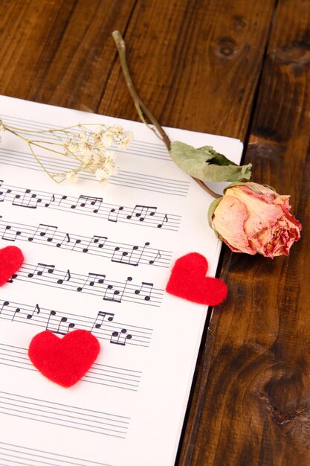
(1) What's the camera's distance to the red felt heart at (64, 355)? In mm, please.
Solution: ~465 mm
(2) From where this photo was taken, how far away is the dried rose? In mm, please.
Solution: ~466 mm
(3) Tell which is farther away: the surface at (279, 342) or the surface at (72, 112).
Solution: The surface at (72, 112)
(4) How much distance separates the camera from the rose stem at (143, 108)? In mm, please.
Solution: ~557 mm
(5) Estimate how far from the lens the surface at (187, 205) is. In mm, please.
Solution: ~519 mm
(6) For this image, is the surface at (166, 79) less than 900 mm away from the camera?
Solution: Yes
